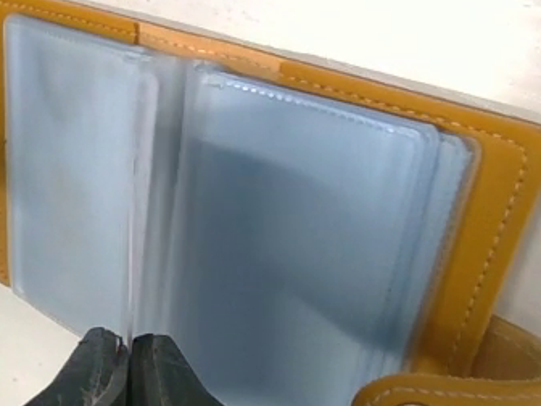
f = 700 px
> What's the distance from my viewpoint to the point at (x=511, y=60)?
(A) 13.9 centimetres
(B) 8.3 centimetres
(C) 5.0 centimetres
A
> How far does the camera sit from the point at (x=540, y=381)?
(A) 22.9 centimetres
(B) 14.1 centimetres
B
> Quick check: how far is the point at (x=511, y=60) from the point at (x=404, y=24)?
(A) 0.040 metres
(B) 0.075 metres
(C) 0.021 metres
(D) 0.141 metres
C
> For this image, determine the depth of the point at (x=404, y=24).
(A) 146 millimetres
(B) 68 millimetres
A
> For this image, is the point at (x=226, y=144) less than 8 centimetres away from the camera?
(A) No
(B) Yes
A
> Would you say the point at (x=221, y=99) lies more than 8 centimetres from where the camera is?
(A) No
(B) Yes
B
